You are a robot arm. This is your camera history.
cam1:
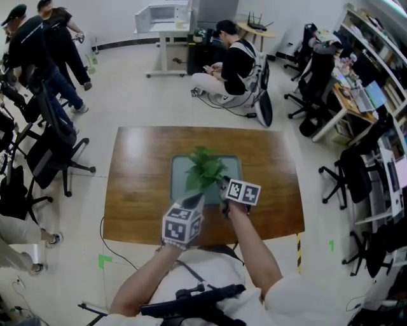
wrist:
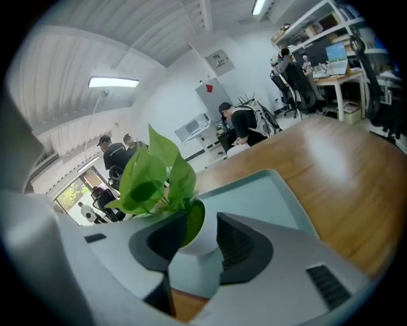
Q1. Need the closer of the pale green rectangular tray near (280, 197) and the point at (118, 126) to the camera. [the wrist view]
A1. The pale green rectangular tray near (280, 197).

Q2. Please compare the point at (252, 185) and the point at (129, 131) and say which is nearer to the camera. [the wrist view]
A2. The point at (252, 185).

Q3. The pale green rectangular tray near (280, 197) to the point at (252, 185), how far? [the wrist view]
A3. Around 3 inches.

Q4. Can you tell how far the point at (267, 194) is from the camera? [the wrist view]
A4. Around 7 inches.

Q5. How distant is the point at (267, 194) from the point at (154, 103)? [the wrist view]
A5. Around 131 inches.

